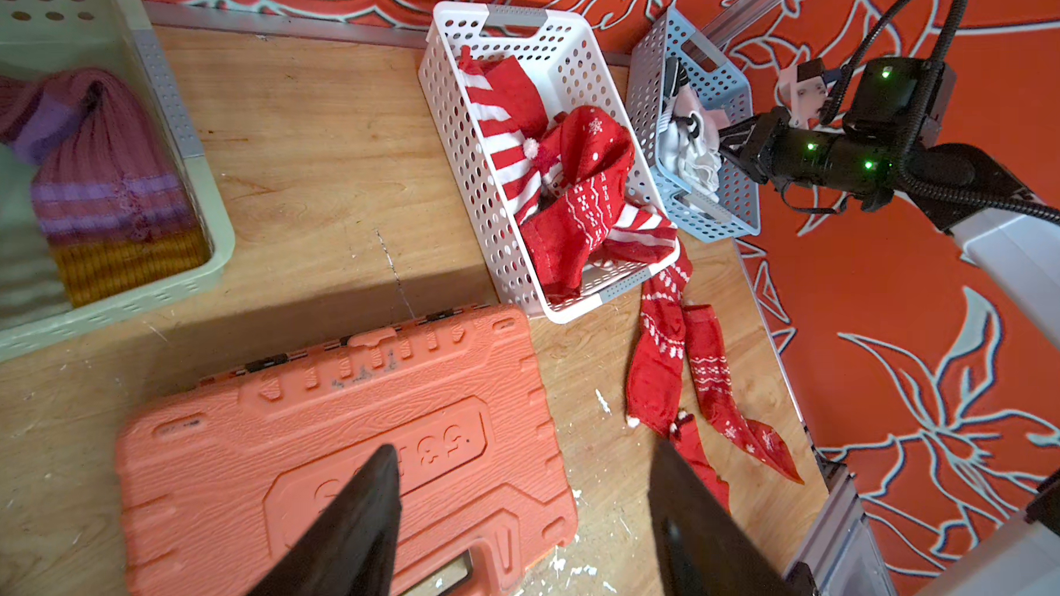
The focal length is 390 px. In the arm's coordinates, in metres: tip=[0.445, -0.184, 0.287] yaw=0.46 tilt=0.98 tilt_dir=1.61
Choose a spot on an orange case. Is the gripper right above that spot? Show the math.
Orange case: at (237, 456)
Where the gripper would land: (360, 430)
Error right in the image ~ -0.065 m
Error up in the image ~ -0.012 m
Image right, in the arm's axes = (cos(yaw), sin(yaw)) = (cos(0.46), sin(0.46)) = (0.896, 0.444)
Image up, in the arm's axes = (-sin(yaw), cos(yaw)) = (-0.444, 0.896)
Move = error right * image right + error up * image up = -0.065 * (0.896, 0.444) + (-0.012) * (-0.444, 0.896) = (-0.053, -0.040) m
Target = tip + move = (0.445, -0.184) + (-0.053, -0.040) = (0.392, -0.224) m
Length of the move = sqrt((-0.053)**2 + (-0.040)**2) = 0.066 m
Lined up (within 0.02 m)? 0.066 >= 0.02, so no
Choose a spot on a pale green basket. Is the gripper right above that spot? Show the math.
Pale green basket: at (58, 14)
Where the gripper would land: (360, 430)
Error right in the image ~ -0.221 m
Error up in the image ~ 0.237 m
Image right, in the arm's axes = (cos(yaw), sin(yaw)) = (cos(0.46), sin(0.46)) = (0.896, 0.444)
Image up, in the arm's axes = (-sin(yaw), cos(yaw)) = (-0.444, 0.896)
Move = error right * image right + error up * image up = -0.221 * (0.896, 0.444) + 0.237 * (-0.444, 0.896) = (-0.303, 0.114) m
Target = tip + move = (0.445, -0.184) + (-0.303, 0.114) = (0.142, -0.070) m
Length of the move = sqrt((-0.303)**2 + 0.114**2) = 0.324 m
Lined up (within 0.02 m)? 0.324 >= 0.02, so no
